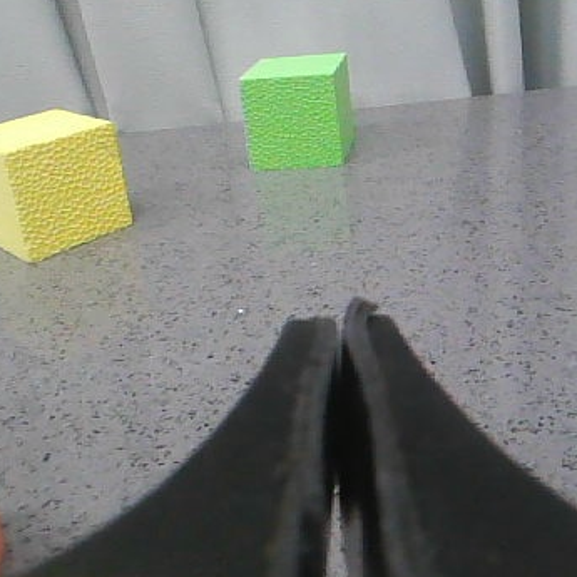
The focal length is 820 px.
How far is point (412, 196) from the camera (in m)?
0.455
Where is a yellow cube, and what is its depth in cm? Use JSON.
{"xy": [44, 174], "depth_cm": 41.5}
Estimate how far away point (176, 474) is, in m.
0.075
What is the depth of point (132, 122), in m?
0.648
